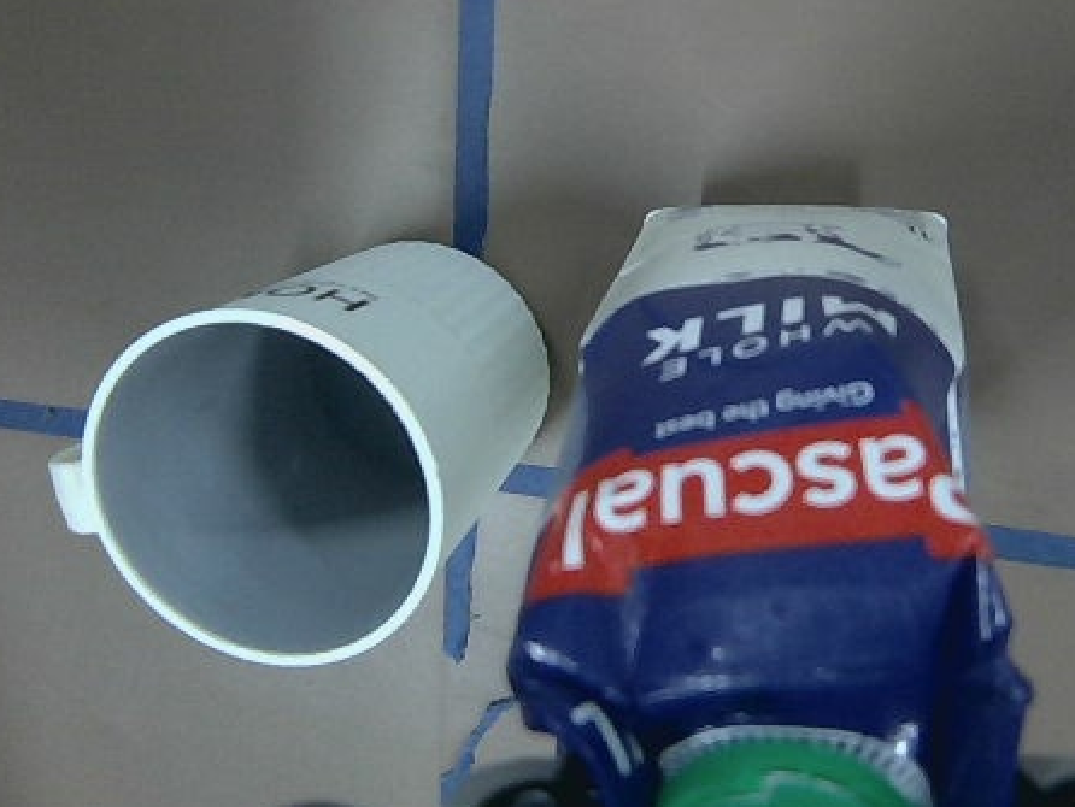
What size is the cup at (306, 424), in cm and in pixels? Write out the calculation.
Real size ≈ 11.4 cm
Endpoints: (170, 619), (432, 244)
Size in the image = sqrt((432 - 170)^2 + (619 - 244)^2) = 457 px
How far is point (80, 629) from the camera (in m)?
0.37
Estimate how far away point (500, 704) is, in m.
0.35
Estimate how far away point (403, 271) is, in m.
0.28
